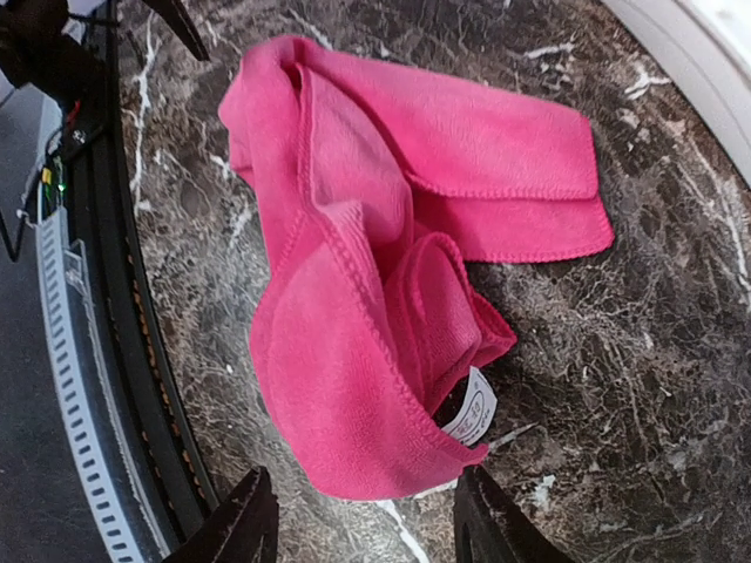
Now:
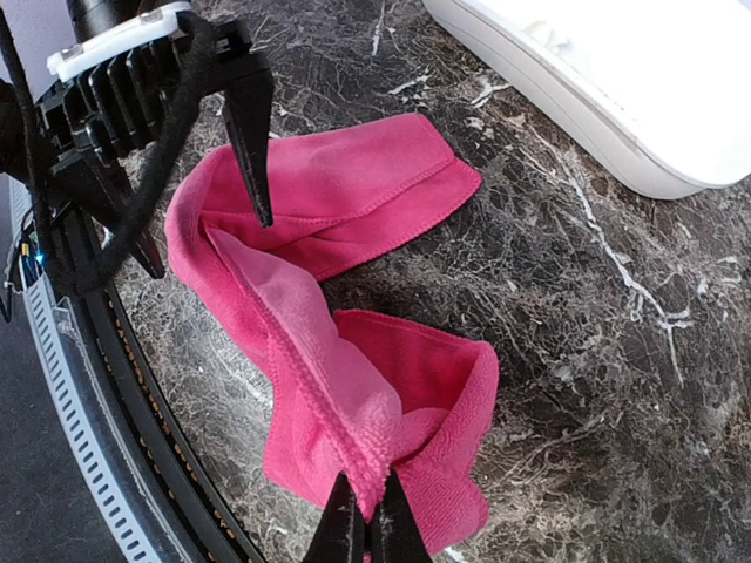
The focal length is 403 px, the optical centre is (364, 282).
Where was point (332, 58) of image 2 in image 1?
[454, 0]
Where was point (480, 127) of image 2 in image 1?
[634, 124]
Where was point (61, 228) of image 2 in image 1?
[89, 155]
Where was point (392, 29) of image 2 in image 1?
out of view
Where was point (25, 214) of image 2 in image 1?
[52, 134]
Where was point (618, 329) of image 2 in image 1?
[744, 415]
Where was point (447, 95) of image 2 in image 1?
[597, 74]
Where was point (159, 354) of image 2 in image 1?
[178, 337]
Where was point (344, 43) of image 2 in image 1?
out of view
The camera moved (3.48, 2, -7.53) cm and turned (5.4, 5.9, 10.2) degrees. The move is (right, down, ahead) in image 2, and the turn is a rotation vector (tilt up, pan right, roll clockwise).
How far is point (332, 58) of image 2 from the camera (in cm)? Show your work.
In image 1: (454, 0)
Lens distortion: too large to triangulate
Depth ≈ 34.5 cm
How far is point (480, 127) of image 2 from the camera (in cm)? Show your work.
In image 1: (634, 124)
Lens distortion: too large to triangulate
Depth ≈ 29.7 cm
